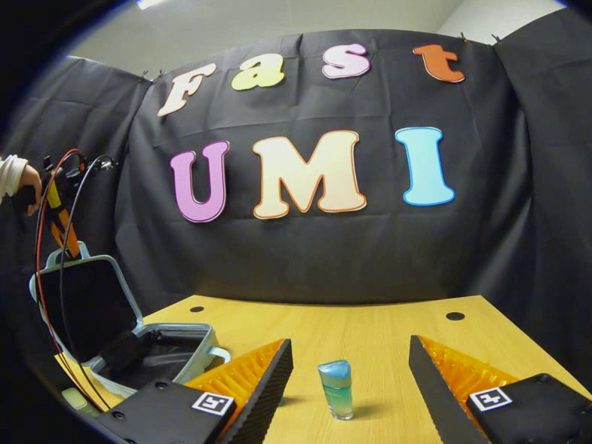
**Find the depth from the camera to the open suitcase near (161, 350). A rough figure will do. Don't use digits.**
forty-seven centimetres

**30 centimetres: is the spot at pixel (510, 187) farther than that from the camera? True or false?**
true

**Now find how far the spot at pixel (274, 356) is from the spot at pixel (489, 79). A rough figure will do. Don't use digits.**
one hundred nineteen centimetres

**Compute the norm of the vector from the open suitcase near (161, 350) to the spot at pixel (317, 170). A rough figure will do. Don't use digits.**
seventy-eight centimetres

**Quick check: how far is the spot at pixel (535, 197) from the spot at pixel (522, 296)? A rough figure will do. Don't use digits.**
forty-four centimetres

